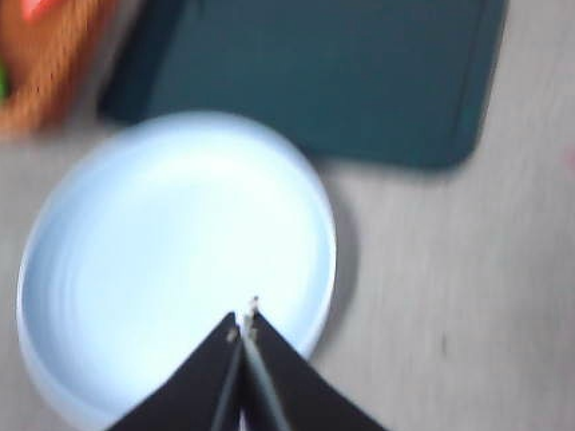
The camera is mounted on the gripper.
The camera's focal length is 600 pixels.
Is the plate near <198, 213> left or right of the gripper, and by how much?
Left by 3.0 cm.
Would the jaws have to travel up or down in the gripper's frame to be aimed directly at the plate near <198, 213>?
Down.
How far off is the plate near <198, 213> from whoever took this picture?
About 39.6 cm.
